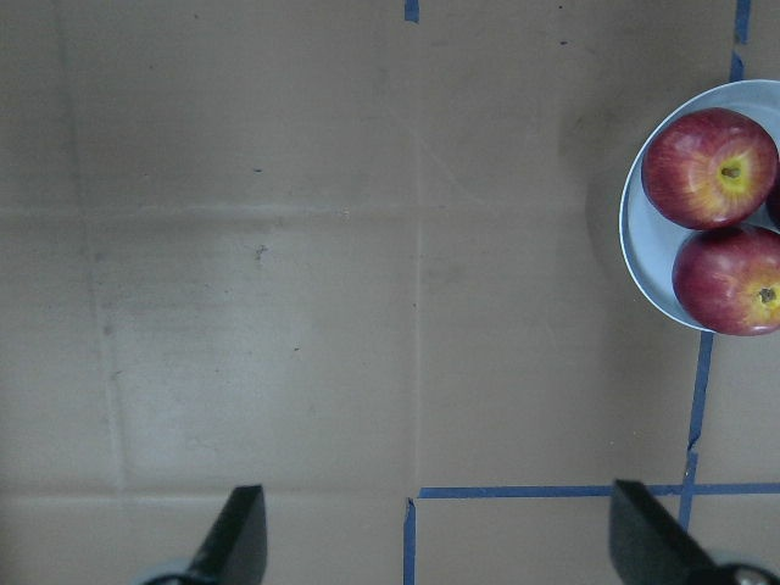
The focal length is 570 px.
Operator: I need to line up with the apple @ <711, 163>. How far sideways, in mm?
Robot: That's 186 mm right.
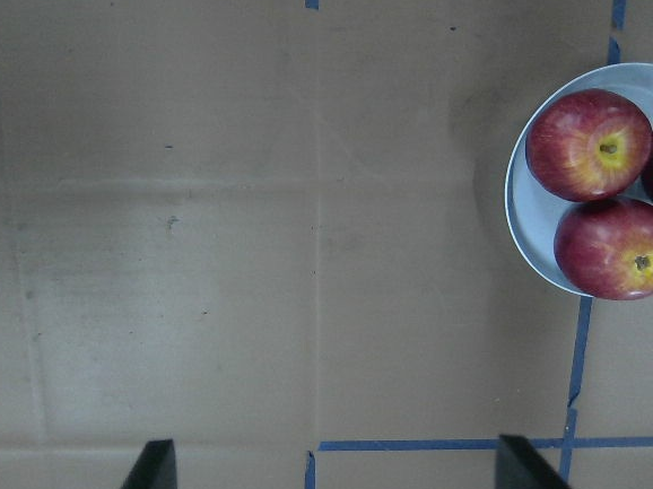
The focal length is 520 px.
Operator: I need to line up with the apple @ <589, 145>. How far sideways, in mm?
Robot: That's 186 mm right.
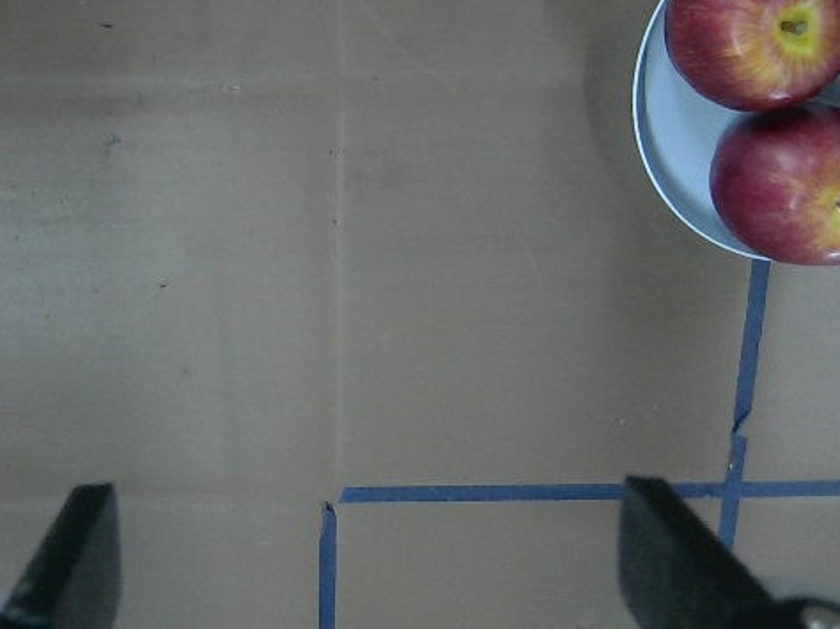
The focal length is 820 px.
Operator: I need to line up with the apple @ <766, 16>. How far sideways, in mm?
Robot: That's 185 mm right.
